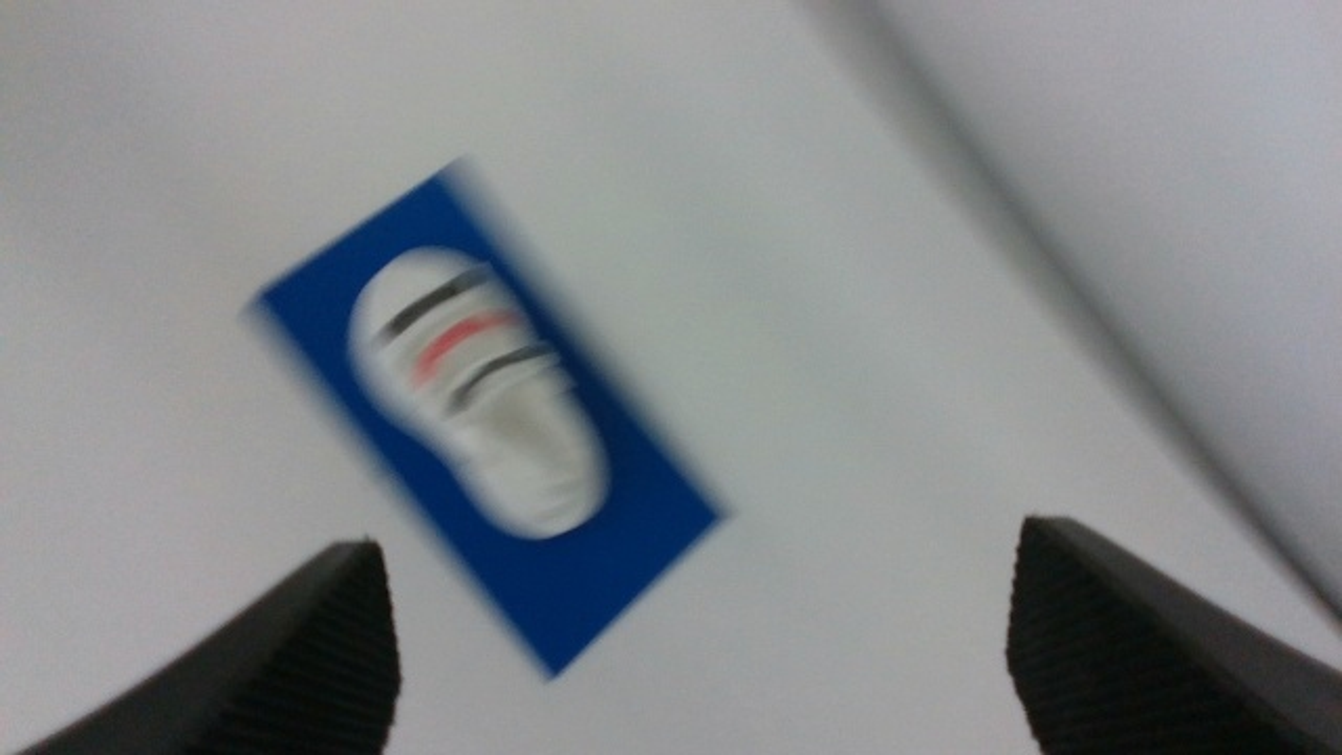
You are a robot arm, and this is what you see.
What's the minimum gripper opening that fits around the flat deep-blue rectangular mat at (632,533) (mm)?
92
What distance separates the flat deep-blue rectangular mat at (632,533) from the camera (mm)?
385
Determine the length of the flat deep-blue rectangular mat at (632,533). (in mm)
186
